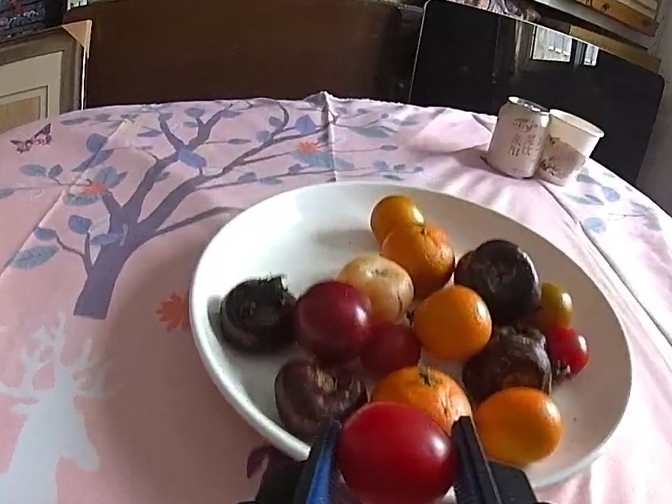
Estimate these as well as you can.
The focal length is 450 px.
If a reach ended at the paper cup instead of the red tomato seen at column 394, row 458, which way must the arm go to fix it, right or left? left
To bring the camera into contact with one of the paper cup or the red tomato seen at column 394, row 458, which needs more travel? the paper cup
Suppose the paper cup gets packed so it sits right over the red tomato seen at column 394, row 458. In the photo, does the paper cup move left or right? left
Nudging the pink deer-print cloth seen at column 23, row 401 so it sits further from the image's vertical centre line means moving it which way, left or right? left
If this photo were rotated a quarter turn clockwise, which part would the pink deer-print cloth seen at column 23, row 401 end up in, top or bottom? top
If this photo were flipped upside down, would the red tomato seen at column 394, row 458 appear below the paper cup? no
